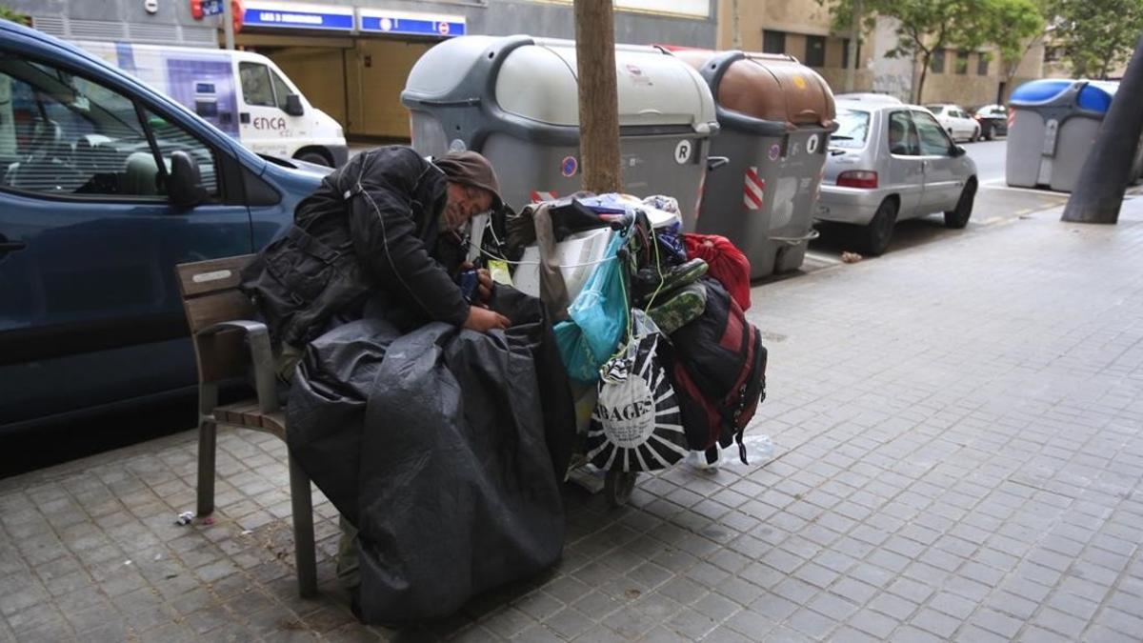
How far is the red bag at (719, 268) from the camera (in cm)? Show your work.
Edges: (683, 236), (751, 303)
Physical size ≈ 39.2 cm
Size in the image = √((751 − 683)² + (303 − 236)²) = 95 px
Focal length ≈ 920 px
Distance = focal length × physical size ÷ size in the image = 920 × 39.2 ÷ 95 = 379.6 cm
